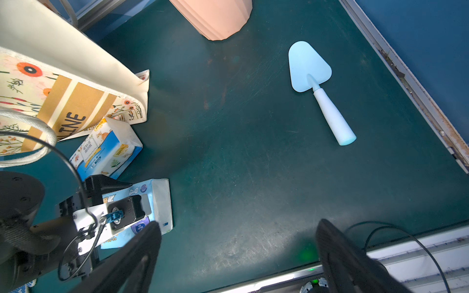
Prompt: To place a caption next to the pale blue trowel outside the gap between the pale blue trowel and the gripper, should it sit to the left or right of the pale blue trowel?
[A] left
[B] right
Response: B

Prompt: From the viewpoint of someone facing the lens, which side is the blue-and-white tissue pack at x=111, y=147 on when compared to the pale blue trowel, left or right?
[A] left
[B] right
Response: B

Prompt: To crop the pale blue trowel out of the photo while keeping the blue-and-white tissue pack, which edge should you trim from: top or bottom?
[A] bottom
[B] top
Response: B

